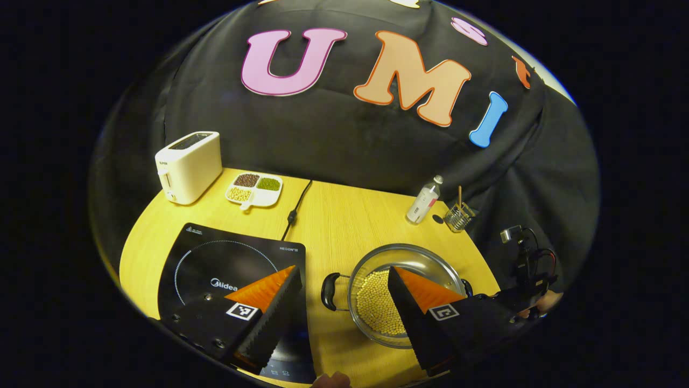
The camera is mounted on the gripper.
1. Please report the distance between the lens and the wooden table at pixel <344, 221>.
474mm or so.
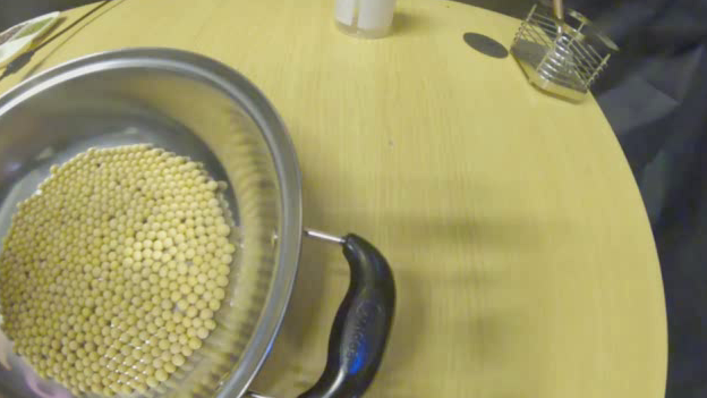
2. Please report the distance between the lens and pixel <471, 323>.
200mm or so.
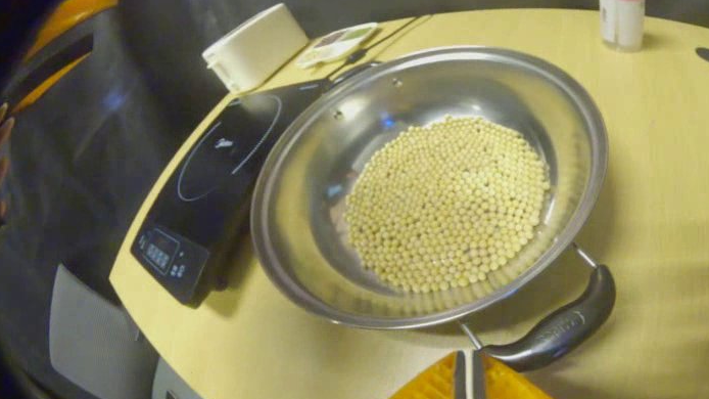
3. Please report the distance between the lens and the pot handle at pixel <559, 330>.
125mm or so.
